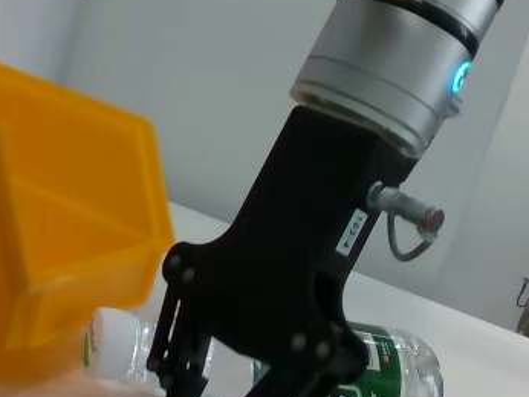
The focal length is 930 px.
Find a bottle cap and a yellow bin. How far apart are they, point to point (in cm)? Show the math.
Bottle cap: at (113, 330), depth ≈ 42.7 cm
Yellow bin: at (58, 228), depth ≈ 53.5 cm
Offset across the image ≈ 5.3 cm
Depth offset = 53.5 − 42.7 = 10.8 cm
Straight-line distance = √(offset across the image² + depth offset²) = √(5.3² + 10.8²) = 12.0 cm
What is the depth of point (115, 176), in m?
0.526
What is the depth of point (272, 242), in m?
0.347
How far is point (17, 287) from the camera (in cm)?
39.6
